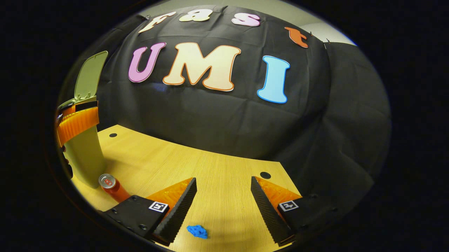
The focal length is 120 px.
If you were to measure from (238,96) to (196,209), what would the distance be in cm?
47.2

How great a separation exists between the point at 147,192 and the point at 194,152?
0.297 m

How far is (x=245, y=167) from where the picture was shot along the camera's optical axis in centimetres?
46.8

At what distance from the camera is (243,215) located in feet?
0.800

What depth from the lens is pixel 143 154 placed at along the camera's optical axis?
387 mm

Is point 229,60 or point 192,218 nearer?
point 192,218

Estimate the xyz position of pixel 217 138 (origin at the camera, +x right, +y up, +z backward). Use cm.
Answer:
(-1.9, -0.5, -51.5)

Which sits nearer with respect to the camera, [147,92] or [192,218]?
[192,218]

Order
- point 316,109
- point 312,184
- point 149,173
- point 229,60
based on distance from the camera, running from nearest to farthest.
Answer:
point 149,173 < point 229,60 < point 316,109 < point 312,184

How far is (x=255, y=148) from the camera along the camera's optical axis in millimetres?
534

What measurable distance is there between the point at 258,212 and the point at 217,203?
12.5 centimetres

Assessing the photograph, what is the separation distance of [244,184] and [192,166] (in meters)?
0.205

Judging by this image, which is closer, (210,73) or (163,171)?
(163,171)

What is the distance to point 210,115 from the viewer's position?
1.562 ft

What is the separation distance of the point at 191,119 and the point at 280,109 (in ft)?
1.323

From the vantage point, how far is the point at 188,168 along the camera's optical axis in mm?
394

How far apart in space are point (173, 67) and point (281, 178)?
73.9 cm

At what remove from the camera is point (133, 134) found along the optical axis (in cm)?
51.0

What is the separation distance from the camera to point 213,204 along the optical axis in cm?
26.9

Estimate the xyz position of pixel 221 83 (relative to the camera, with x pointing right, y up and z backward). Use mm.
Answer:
(0, 246, -426)

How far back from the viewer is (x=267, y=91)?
17.23 inches

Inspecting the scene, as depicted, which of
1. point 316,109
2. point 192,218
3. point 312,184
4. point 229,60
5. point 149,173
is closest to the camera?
point 192,218

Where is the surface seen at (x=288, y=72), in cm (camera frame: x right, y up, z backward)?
(33.4, 37.0, -42.0)
